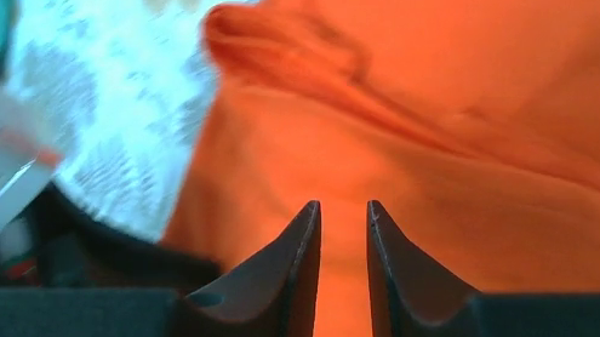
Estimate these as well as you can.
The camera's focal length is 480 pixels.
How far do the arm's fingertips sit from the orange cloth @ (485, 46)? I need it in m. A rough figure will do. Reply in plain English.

The gap between the jaw tips and the orange cloth @ (485, 46) is about 0.10 metres.

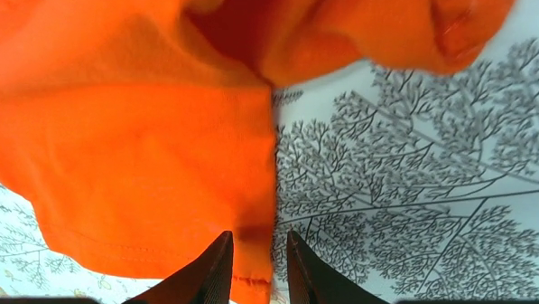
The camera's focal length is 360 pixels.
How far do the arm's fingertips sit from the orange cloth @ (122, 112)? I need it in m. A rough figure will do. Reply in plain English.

The gap between the jaw tips and the orange cloth @ (122, 112) is about 0.07 metres.

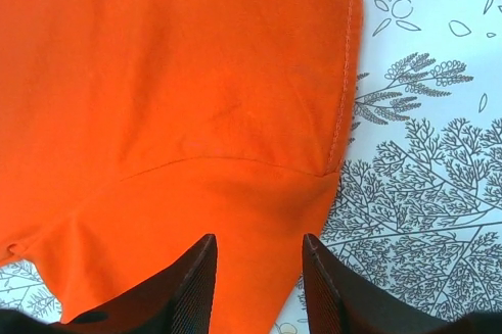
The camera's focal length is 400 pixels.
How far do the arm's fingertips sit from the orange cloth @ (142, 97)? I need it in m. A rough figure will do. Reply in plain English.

The gap between the jaw tips and the orange cloth @ (142, 97) is about 0.11 metres.

